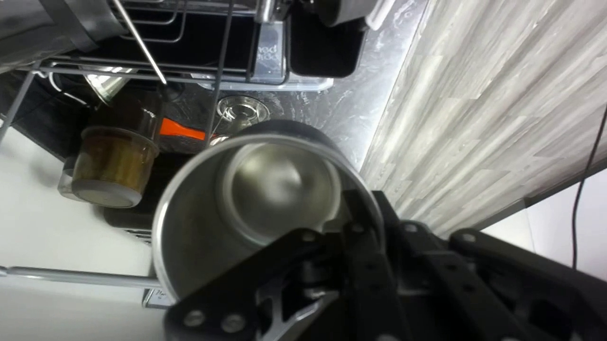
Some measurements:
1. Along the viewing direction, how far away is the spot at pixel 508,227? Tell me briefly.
Estimated at 364 cm.
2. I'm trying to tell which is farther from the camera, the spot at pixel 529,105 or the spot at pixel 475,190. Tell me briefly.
Looks like the spot at pixel 475,190.
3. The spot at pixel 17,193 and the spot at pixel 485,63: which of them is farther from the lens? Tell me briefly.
Looks like the spot at pixel 485,63.
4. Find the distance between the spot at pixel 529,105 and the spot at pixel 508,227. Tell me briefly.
~200 cm
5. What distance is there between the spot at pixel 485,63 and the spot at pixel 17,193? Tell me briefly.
194 cm or so.
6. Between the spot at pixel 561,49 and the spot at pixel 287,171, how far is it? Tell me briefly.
Close to 199 cm.
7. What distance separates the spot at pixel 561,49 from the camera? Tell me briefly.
It's about 166 cm away.
